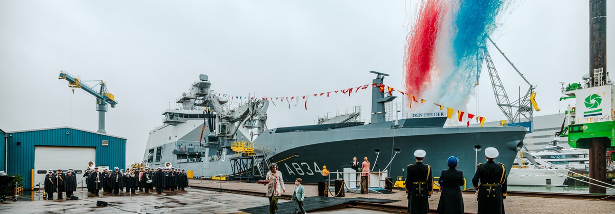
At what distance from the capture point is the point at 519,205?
9.69m

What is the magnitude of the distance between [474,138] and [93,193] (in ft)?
48.3

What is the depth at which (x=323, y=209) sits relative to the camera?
31.6 feet

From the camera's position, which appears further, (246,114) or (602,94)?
(246,114)

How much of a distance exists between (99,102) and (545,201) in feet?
170

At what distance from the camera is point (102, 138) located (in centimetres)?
2119

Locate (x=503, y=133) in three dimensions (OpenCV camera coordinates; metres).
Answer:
(7.24, 0.99, 15.94)

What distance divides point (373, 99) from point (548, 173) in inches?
782

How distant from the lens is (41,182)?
64.6 ft

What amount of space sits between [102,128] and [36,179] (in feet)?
107

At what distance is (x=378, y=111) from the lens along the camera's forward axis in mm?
19469

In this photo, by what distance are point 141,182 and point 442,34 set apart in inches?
557

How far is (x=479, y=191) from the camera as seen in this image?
6.25m

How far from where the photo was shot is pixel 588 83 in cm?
2220

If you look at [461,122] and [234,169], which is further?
[234,169]

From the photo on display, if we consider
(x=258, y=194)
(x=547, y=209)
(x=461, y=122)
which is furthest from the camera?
(x=461, y=122)

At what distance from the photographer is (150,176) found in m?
18.0

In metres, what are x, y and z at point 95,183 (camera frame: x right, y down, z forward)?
(-7.86, 2.83, 15.99)

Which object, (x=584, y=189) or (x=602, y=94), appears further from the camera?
(x=584, y=189)

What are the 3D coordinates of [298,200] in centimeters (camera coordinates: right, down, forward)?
(-17, 182, 841)

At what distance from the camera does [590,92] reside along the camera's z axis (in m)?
21.8

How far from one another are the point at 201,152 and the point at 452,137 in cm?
2079

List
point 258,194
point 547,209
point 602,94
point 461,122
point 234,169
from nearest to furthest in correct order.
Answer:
point 547,209 → point 258,194 → point 461,122 → point 602,94 → point 234,169
